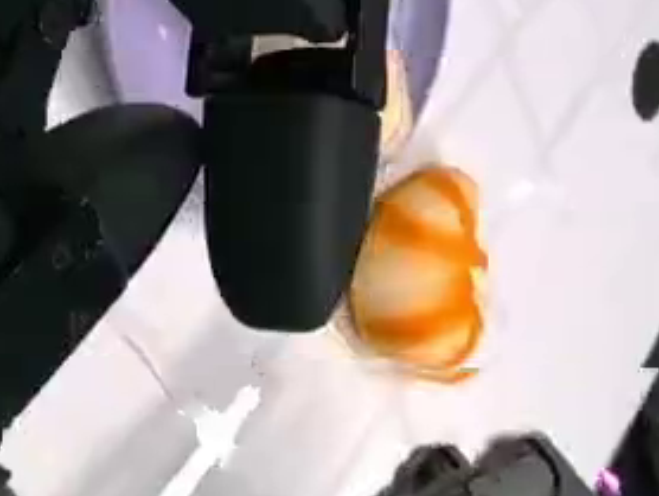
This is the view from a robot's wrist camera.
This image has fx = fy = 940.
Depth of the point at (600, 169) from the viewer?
approximately 64 cm
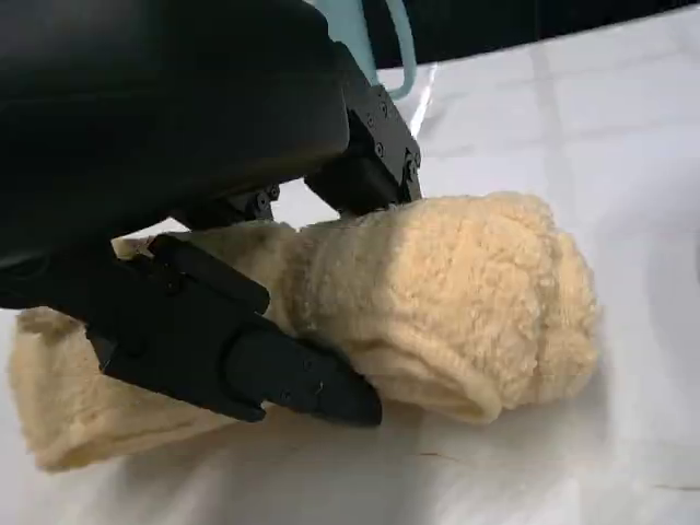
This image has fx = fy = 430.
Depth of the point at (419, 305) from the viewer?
approximately 10 cm
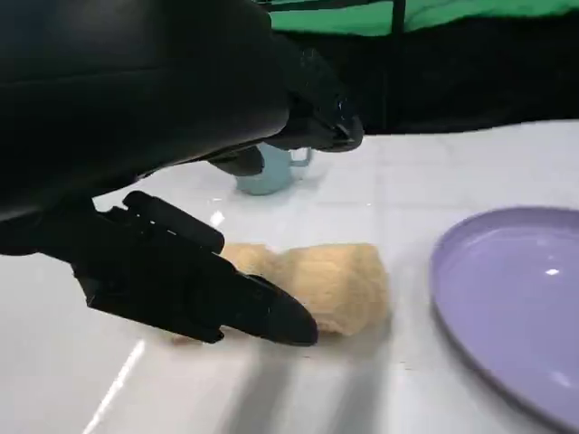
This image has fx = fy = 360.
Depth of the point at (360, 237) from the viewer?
approximately 34 cm
